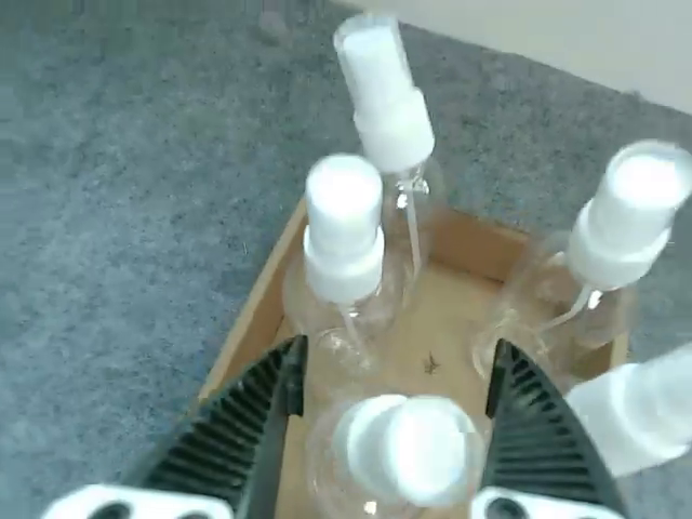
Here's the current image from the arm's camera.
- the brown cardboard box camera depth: 25.3 cm.
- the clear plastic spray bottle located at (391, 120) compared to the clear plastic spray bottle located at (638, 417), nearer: The clear plastic spray bottle located at (638, 417).
